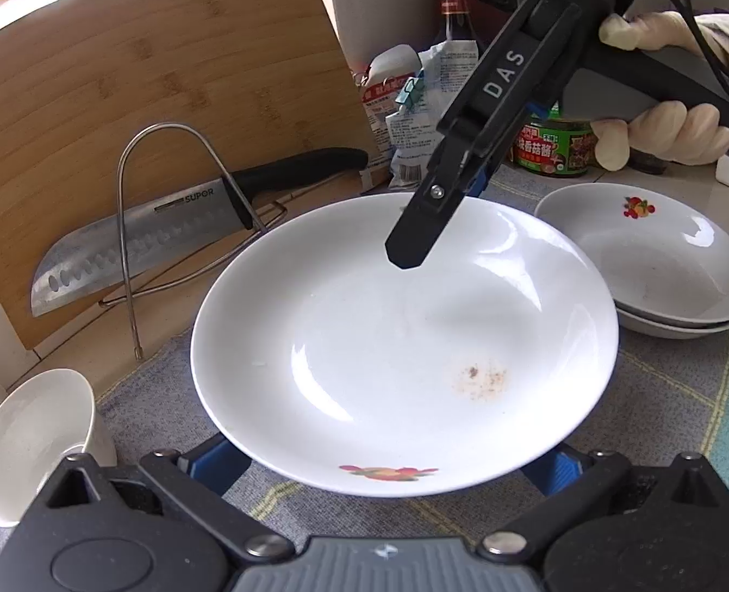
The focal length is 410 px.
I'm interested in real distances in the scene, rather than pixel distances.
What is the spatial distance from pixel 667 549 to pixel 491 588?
0.101 feet

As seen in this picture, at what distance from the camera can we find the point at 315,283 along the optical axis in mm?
211

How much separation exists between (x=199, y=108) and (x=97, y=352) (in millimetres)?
217

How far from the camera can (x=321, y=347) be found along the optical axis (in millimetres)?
183

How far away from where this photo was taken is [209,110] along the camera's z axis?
281mm

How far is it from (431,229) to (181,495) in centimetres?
12.7

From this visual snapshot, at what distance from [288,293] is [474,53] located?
35.3 cm

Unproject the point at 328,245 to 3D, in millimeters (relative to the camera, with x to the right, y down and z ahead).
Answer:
(-20, -28, 222)

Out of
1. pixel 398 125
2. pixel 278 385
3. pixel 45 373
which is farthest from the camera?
pixel 398 125

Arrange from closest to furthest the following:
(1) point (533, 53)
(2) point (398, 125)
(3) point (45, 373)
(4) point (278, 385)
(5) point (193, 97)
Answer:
(1) point (533, 53), (4) point (278, 385), (3) point (45, 373), (5) point (193, 97), (2) point (398, 125)

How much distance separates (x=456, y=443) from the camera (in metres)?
0.133

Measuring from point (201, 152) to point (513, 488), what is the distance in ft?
0.989

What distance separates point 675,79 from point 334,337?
0.211 metres

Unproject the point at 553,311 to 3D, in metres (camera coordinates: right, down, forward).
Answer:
(0.083, 0.006, 0.167)

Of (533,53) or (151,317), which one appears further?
(151,317)

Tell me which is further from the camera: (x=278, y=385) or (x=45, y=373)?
(x=45, y=373)

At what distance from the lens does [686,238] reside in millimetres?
260

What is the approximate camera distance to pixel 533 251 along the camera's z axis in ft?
0.625

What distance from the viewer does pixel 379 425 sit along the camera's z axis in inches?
5.82

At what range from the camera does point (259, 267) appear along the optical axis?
19.9 cm

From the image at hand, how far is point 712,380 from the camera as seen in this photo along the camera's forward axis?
0.576 ft

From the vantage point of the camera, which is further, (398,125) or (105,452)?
(398,125)

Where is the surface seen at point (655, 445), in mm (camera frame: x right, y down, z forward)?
(149, 74, 158)
